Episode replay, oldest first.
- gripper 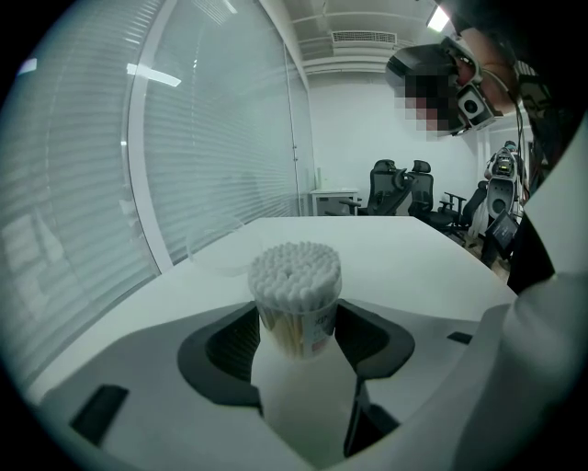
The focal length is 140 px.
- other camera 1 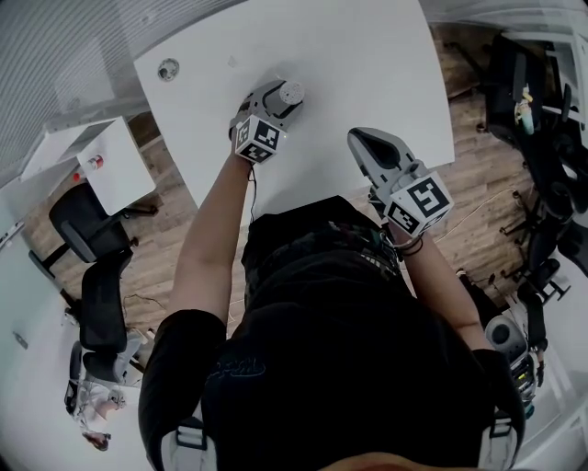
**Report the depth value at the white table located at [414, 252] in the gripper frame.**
About 0.210 metres.

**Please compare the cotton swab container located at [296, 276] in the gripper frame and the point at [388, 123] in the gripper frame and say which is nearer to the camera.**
The cotton swab container located at [296, 276] in the gripper frame.

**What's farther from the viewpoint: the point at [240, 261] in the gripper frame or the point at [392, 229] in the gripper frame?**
The point at [392, 229] in the gripper frame.

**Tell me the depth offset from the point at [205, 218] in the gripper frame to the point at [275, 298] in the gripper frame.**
About -0.295 metres.

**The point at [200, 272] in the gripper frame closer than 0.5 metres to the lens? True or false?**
True.

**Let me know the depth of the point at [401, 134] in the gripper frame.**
About 1.540 metres.

